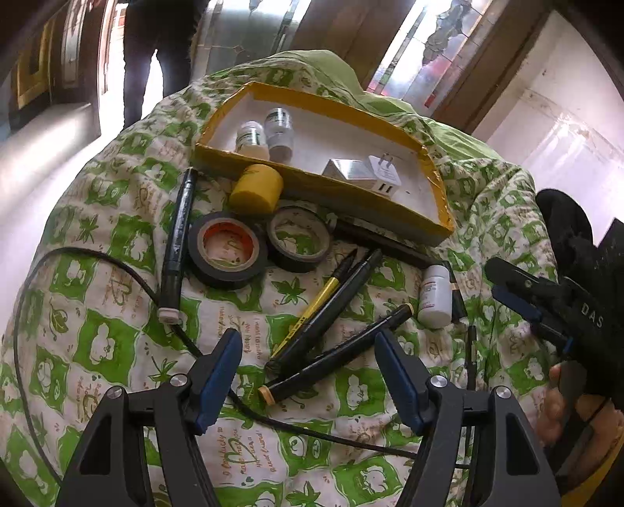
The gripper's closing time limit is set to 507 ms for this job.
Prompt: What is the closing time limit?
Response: 507 ms

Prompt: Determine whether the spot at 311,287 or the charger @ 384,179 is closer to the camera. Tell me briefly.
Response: Going with the spot at 311,287.

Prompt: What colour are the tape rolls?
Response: Black

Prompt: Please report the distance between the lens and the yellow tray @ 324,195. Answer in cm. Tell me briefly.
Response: The yellow tray @ 324,195 sits about 22.0 centimetres away.

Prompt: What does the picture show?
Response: A gripper's view of a cloth-covered surface with markers, tape rolls, small bottles and a shallow box holding a few items.

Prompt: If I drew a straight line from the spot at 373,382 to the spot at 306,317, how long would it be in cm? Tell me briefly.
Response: Around 7.2 centimetres.

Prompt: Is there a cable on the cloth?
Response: Yes, there is.

